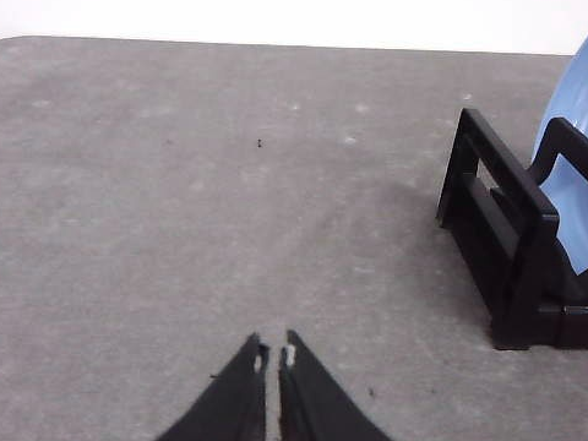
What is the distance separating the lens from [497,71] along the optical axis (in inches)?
25.05

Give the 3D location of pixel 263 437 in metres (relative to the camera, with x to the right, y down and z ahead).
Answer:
(-0.006, 0.040, 0.104)

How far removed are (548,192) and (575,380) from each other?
119 mm

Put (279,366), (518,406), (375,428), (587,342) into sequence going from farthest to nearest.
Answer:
1. (587,342)
2. (518,406)
3. (279,366)
4. (375,428)

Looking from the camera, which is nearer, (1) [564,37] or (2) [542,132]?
(2) [542,132]

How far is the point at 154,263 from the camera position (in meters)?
0.329

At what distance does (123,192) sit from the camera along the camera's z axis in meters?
0.393

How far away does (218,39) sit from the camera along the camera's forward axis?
69.3 cm

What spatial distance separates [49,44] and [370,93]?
401mm

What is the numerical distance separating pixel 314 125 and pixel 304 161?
2.78 inches

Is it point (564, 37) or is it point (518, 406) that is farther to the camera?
point (564, 37)

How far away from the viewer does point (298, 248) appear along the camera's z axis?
13.70 inches

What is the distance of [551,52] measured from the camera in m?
0.699

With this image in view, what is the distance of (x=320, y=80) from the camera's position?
1.968 ft

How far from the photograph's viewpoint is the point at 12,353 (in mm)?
267

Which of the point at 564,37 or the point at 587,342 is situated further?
the point at 564,37

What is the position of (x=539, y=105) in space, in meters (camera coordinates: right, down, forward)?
(0.240, -0.112, 0.556)

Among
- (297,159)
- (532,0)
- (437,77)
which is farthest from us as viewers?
(532,0)

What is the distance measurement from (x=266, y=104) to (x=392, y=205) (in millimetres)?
200

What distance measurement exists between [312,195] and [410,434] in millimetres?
199

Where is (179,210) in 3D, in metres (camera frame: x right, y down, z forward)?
(-0.078, -0.007, 0.378)

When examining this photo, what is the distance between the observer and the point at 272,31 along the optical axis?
2.254ft

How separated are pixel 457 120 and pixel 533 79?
160 millimetres
